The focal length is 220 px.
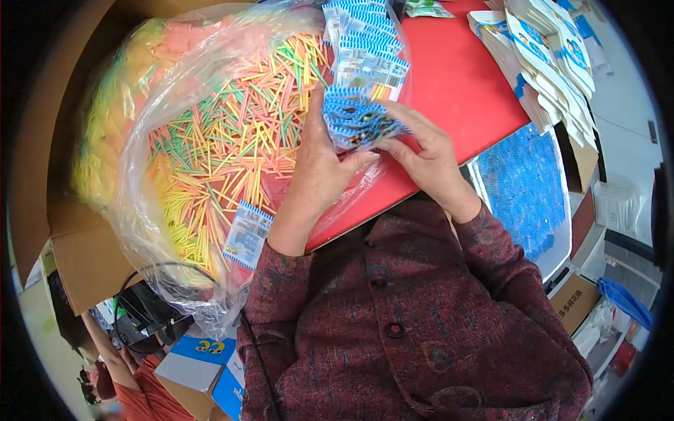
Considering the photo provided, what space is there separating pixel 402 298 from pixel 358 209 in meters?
0.139

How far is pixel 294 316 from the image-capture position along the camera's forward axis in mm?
285

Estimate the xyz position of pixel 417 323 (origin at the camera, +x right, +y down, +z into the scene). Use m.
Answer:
(0.081, 0.113, 0.196)

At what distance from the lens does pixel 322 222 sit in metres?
0.309

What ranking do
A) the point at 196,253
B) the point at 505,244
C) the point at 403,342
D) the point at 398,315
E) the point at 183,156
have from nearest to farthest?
the point at 403,342 < the point at 398,315 < the point at 505,244 < the point at 183,156 < the point at 196,253

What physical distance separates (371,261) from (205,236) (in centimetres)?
28.2

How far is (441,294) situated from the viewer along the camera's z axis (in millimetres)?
218

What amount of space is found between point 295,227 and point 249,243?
13.2 cm

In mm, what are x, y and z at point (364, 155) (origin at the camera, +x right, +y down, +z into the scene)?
(29, -73, 254)

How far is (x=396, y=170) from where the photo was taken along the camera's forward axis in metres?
0.297

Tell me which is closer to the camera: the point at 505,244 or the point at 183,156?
the point at 505,244

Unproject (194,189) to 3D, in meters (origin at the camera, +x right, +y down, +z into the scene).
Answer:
(-0.250, -0.045, 0.307)

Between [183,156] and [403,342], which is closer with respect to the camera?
[403,342]

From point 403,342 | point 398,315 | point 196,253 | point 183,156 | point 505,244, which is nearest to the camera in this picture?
point 403,342

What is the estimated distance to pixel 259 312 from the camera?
266mm

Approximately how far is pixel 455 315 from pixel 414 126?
0.670 ft

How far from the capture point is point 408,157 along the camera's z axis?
23.0 centimetres

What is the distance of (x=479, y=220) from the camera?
23.7 centimetres

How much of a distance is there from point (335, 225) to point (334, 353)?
0.579 ft

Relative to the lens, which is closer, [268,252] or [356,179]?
[268,252]

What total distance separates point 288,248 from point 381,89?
0.785ft

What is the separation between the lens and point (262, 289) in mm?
263

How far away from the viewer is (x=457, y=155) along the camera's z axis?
28.8 cm
